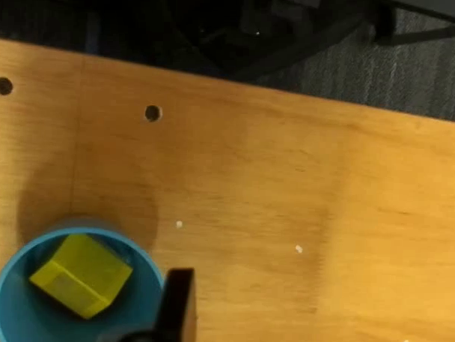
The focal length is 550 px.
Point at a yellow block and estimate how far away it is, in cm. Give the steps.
Position in the image: (84, 274)
Endpoints: (52, 252), (115, 298)
Apparent size = √((115 − 52)² + (298 − 252)²) = 78 px
True size ≈ 4.2 cm
Depth = focal length × true size ÷ apparent size = 550 × 4.2 ÷ 78 = 29.6 cm
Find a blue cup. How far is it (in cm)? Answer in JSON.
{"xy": [9, 322], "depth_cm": 26.5}
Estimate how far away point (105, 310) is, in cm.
32.5
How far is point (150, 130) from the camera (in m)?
0.327
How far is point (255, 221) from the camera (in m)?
0.358
